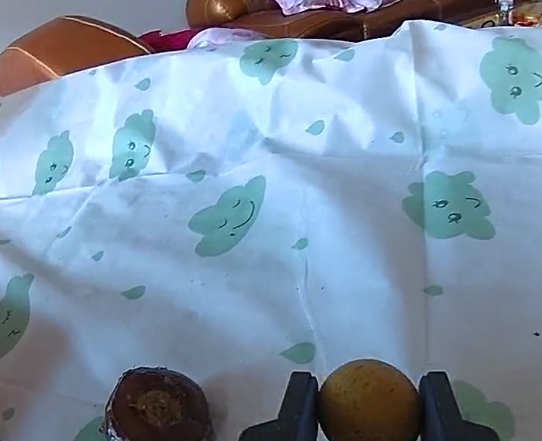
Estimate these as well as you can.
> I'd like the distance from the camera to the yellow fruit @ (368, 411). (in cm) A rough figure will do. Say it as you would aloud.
Ten centimetres.
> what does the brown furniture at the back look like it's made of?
it looks like shiny brown leather or something similar.
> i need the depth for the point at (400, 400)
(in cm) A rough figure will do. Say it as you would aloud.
Ten centimetres.
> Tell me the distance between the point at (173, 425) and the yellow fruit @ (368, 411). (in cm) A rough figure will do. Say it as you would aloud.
Seven centimetres.
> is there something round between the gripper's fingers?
yes, there's a round yellowish-brown thing between them.
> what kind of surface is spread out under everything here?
it's a wrinkled white sheet printed with green smiley shapes.
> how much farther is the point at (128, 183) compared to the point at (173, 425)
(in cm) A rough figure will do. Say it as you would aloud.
Nineteen centimetres.
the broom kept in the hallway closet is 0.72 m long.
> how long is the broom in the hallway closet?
0.72 m
